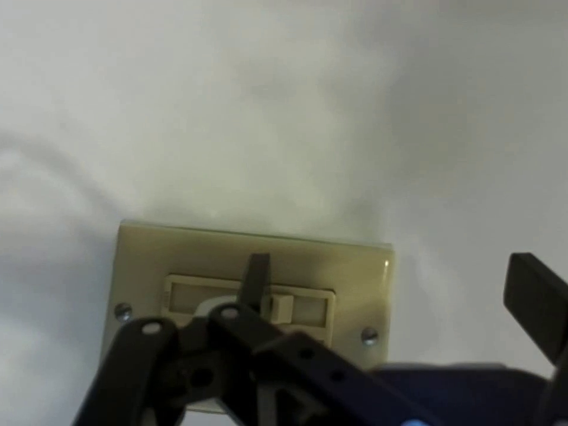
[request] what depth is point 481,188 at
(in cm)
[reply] 20.9
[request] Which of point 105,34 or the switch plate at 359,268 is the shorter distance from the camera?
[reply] switch plate at 359,268
